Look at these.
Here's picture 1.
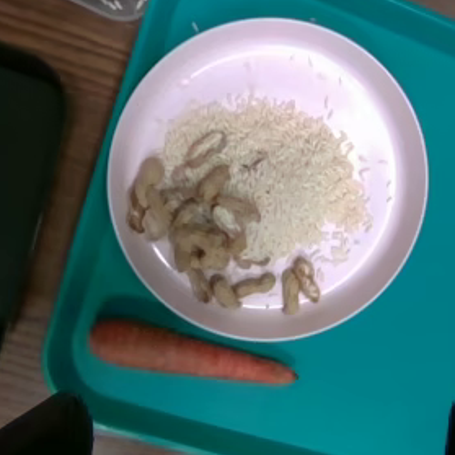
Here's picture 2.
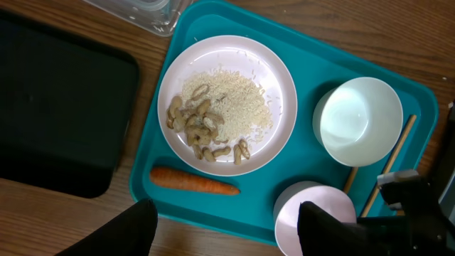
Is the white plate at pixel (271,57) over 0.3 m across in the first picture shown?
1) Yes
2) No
2
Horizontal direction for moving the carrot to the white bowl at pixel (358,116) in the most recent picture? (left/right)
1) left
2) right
2
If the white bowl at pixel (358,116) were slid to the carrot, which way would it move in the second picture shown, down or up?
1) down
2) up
1
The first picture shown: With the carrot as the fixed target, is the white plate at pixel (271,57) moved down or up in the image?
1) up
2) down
2
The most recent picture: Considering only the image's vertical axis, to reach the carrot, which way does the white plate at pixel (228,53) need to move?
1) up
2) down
2
